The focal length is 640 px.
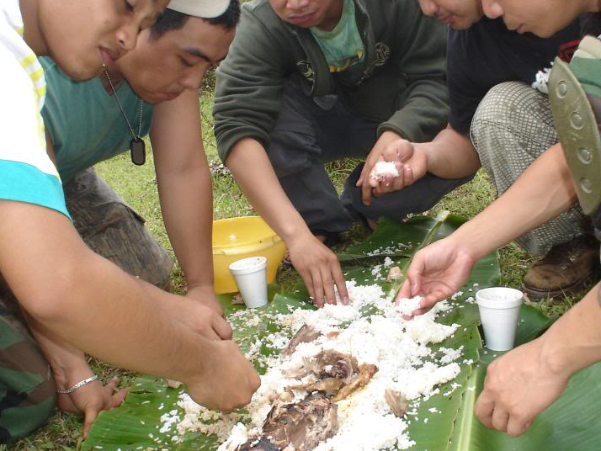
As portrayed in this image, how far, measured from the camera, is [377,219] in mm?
3421

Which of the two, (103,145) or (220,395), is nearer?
(220,395)

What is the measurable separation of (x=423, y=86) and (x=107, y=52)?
1791 mm

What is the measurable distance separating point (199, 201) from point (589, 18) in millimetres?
1660

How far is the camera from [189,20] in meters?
2.28

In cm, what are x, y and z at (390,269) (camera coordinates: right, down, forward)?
(39, 19, 277)

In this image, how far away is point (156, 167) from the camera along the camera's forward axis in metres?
2.81

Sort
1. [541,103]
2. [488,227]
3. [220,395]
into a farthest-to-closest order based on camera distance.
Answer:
[541,103], [488,227], [220,395]

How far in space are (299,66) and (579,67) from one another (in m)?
1.93

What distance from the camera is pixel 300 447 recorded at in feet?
5.51

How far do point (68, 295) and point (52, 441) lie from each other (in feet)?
3.48

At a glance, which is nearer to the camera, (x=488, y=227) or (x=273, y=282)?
(x=488, y=227)

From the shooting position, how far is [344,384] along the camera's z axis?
195 cm

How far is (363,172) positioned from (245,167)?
0.57 metres

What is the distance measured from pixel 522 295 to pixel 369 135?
189cm

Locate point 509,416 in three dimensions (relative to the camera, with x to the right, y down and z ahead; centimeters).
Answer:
(46, 42, 139)

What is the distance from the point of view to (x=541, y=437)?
1.59 metres

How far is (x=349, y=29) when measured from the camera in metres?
3.07

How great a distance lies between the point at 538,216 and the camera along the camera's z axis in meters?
2.01

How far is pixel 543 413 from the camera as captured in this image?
1.66m

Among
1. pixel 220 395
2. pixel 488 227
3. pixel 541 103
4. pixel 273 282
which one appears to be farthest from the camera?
pixel 273 282

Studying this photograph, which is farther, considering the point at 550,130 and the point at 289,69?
the point at 289,69

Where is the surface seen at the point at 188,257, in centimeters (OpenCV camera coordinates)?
(-47, 14, 275)
